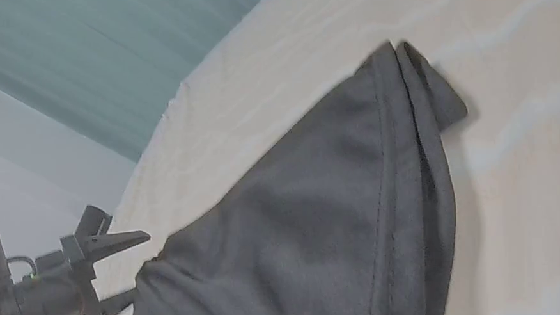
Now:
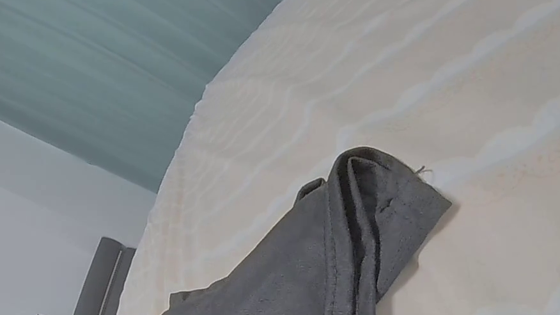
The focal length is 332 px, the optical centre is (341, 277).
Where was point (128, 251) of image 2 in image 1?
[109, 218]
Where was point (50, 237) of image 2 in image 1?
[37, 201]
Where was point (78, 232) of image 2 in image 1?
[63, 197]
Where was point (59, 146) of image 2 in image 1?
[50, 114]
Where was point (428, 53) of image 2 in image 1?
[208, 202]
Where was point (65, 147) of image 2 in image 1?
[56, 116]
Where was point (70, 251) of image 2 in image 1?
[54, 216]
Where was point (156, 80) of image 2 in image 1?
[141, 62]
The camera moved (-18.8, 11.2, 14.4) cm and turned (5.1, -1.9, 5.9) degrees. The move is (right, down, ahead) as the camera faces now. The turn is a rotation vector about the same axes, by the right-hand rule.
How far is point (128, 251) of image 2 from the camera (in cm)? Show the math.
Same point in image 1: (109, 218)
Lens distortion: too large to triangulate
Depth by eye ~ 200.6 cm
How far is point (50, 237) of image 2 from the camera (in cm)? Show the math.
Same point in image 1: (37, 201)
Lens distortion: too large to triangulate
Depth by eye ~ 171.0 cm
